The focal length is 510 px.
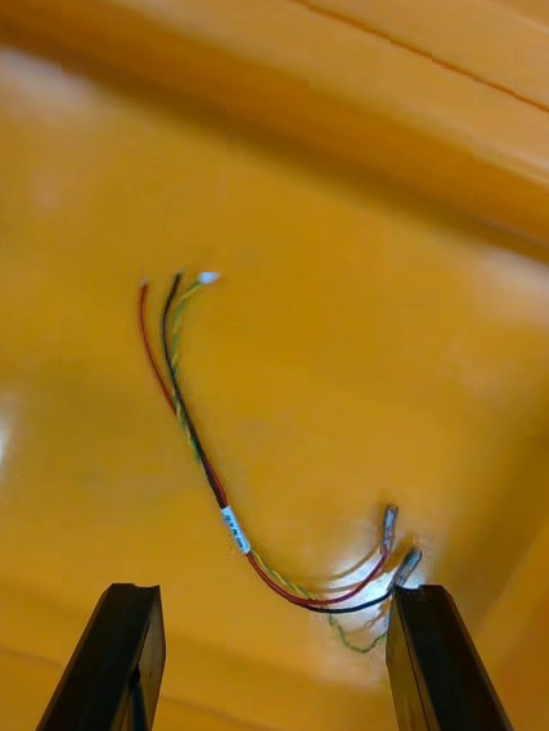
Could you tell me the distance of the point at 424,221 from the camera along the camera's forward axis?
183 mm

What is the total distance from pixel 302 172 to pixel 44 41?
3.66 inches

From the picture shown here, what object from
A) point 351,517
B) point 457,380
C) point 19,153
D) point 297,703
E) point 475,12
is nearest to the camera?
point 475,12

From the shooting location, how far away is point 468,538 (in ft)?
0.74

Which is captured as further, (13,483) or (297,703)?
(297,703)

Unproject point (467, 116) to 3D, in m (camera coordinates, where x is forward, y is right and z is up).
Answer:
(0.114, 0.044, 0.057)

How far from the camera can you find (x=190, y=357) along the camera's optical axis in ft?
0.66

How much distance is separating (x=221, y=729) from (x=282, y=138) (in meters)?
0.28

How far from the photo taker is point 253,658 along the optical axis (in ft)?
0.82

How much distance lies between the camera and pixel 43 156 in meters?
0.18

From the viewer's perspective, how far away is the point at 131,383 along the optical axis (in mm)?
206

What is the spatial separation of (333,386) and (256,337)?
3.7 cm

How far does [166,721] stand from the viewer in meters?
0.26

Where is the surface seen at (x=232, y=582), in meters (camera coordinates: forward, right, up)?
(0.236, -0.020, -0.100)

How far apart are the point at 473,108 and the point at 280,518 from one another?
0.568 ft

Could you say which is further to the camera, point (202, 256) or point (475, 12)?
point (202, 256)

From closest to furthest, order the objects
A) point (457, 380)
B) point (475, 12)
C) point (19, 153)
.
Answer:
point (475, 12), point (19, 153), point (457, 380)

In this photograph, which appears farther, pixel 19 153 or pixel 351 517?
pixel 351 517

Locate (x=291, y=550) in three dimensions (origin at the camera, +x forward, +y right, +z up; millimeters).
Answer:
(230, 8, -83)

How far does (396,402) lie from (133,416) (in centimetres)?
10.8

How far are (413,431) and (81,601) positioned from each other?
0.17 metres

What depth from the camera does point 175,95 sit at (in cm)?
16.5

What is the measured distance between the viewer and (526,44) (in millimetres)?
110
